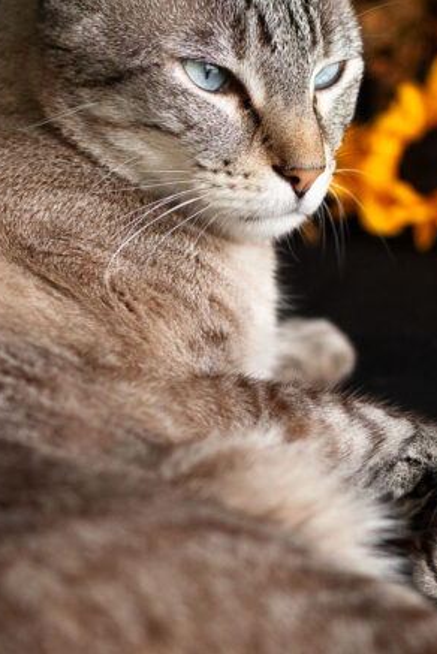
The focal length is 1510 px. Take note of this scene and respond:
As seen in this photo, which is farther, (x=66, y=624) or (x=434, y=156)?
(x=434, y=156)

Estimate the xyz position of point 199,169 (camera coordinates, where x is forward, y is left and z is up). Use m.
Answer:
(2.29, 0.03, 0.24)

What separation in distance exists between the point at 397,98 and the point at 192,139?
3.68ft

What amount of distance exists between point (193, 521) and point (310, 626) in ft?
0.58

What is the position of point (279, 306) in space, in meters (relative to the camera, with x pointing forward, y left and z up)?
(2.76, -0.11, 0.04)

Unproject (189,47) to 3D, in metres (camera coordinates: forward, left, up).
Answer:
(2.29, 0.04, 0.42)

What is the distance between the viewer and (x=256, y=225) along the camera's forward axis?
7.76 ft

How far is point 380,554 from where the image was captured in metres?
2.12

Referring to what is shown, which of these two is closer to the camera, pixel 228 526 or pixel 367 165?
pixel 228 526

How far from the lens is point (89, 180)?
2.34 meters

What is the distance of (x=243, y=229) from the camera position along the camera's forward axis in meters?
2.38

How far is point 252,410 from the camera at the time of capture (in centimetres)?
217

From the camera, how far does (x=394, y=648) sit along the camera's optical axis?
150 centimetres

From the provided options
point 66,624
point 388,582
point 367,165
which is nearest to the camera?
point 66,624

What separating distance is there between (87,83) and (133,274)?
1.02ft

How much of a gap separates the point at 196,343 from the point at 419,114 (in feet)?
3.79

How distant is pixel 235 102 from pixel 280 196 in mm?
160

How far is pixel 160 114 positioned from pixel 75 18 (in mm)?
201

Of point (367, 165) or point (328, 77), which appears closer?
point (328, 77)

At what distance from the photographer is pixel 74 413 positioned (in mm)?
1913

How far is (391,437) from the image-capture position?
7.38ft

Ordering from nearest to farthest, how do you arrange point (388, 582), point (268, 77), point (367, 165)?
point (388, 582) → point (268, 77) → point (367, 165)

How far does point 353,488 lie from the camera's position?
2.18 m
